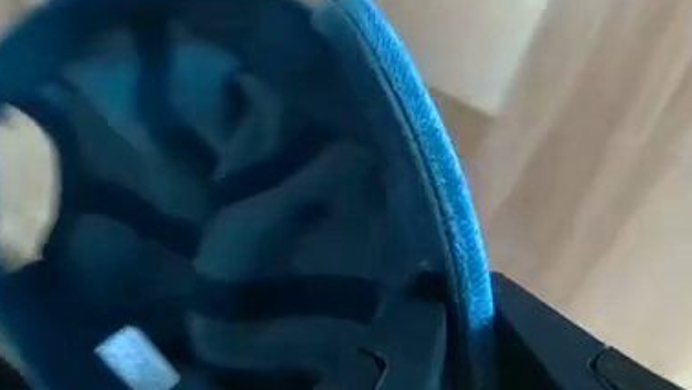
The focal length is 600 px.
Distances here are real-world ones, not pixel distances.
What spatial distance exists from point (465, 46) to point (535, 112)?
0.03 metres

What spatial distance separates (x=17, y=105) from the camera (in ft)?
0.78

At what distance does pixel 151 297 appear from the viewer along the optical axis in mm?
253

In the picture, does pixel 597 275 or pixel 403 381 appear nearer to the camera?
pixel 403 381

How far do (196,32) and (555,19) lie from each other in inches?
5.01

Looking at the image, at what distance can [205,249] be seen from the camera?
23.5 cm

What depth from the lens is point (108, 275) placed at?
257 millimetres

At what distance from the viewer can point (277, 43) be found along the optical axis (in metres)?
0.21

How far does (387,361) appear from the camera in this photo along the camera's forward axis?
70mm

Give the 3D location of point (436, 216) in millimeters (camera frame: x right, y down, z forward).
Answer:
(14, 3, 92)

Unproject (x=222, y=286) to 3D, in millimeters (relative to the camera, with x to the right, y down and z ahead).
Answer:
(-47, 35, 235)

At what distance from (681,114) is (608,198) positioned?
0.105 feet

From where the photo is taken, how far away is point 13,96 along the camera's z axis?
0.772 feet

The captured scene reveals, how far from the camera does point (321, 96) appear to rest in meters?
0.21

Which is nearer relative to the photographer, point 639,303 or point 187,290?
point 639,303

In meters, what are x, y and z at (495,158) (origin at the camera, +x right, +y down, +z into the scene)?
(0.049, -0.012, 0.188)

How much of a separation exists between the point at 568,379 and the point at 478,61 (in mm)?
136

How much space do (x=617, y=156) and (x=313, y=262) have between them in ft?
0.37

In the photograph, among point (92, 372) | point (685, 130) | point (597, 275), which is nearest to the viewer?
point (685, 130)

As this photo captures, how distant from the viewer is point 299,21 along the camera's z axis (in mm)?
203

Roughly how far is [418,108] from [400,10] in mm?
106

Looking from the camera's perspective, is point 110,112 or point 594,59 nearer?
point 594,59

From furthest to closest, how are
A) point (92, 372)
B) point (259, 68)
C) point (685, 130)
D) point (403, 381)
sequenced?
point (92, 372) → point (259, 68) → point (685, 130) → point (403, 381)
